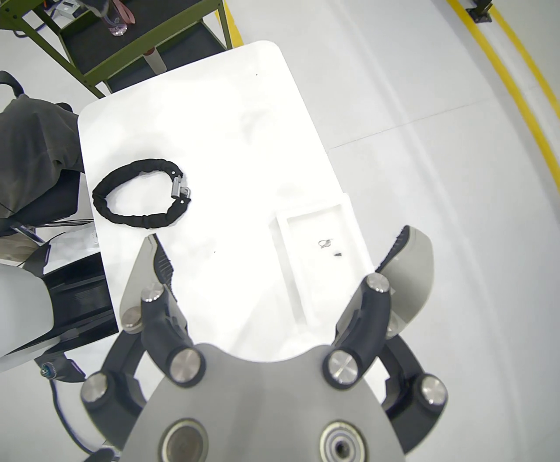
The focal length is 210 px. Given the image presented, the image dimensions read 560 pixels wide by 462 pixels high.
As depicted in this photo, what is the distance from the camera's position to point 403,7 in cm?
124.8

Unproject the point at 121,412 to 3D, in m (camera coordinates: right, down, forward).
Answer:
(-0.048, 0.059, 0.061)

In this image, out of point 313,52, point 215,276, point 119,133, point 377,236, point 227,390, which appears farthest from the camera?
point 313,52

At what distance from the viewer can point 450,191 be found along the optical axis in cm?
108.9

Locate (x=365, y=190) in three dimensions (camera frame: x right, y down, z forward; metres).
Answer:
(0.486, -0.175, 1.099)

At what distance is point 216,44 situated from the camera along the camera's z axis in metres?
1.060

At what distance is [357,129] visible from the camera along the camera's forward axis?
114.3 cm

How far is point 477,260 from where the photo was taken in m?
1.041

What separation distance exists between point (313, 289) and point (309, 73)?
1.274 metres

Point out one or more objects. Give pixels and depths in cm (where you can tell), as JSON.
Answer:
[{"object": "shallow white tray", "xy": [288, 263], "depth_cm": 47.5}, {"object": "black sleeved chain", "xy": [131, 168]}, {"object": "small silver padlock", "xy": [176, 186], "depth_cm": 47.3}, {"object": "green-framed cart", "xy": [131, 43], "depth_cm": 70.5}, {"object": "small key", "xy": [325, 243], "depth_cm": 46.1}]

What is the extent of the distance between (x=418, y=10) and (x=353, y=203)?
57.60 inches

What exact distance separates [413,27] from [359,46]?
427 mm

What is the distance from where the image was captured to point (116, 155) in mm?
520

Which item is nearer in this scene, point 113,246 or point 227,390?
point 227,390

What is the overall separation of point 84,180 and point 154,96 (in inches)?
35.49

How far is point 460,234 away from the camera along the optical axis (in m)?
1.060

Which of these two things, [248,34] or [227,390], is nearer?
[227,390]

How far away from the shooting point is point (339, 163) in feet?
3.672
